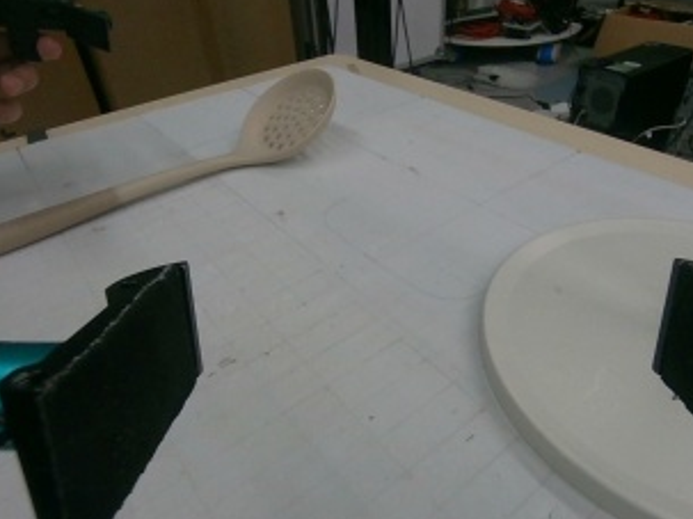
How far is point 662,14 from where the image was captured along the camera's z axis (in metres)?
2.210

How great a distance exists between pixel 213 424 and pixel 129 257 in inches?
6.54

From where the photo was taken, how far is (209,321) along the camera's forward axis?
288mm

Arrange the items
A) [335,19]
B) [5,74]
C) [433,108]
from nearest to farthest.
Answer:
[5,74] → [433,108] → [335,19]

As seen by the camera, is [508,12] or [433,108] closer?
[433,108]

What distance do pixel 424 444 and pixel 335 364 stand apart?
62mm

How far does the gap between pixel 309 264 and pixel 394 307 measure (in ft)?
0.228

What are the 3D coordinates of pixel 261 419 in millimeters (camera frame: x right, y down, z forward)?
(-39, 74, 231)

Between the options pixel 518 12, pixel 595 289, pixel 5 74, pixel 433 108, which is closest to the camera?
pixel 595 289

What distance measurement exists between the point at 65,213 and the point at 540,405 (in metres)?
0.355

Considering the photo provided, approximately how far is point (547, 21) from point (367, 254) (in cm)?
287.7

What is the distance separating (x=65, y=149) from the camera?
51.4cm

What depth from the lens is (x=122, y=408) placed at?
2.73 inches

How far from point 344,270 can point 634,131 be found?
5.119ft

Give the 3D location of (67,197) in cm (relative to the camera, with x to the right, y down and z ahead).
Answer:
(-23.4, -5.2, 42.9)

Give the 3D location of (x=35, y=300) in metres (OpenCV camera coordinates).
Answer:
(-0.194, 0.026, 0.320)

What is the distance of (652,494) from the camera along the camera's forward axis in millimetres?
172

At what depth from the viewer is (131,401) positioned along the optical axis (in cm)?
7.1

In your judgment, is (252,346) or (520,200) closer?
(252,346)

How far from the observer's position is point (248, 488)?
0.205 metres

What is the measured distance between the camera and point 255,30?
194.3 cm

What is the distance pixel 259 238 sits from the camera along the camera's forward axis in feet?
1.160
